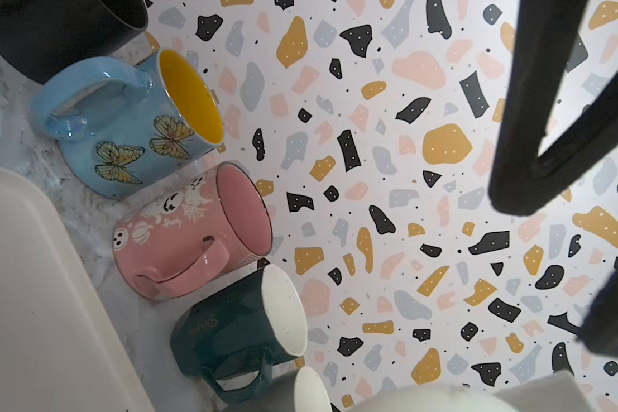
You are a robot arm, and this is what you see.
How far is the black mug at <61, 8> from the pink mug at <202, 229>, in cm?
18.5 centimeters

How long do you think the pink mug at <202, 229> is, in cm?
14.0 centimeters

